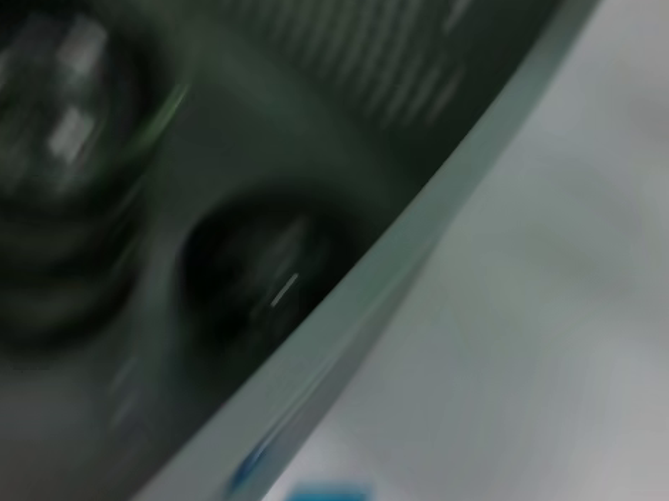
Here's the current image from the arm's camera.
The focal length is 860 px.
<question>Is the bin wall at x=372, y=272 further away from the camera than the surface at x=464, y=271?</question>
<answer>no</answer>
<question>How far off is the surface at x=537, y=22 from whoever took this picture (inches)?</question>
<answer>13.5 inches</answer>
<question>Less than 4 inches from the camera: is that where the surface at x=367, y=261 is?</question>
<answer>no</answer>
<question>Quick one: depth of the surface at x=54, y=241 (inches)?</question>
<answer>11.4 inches</answer>
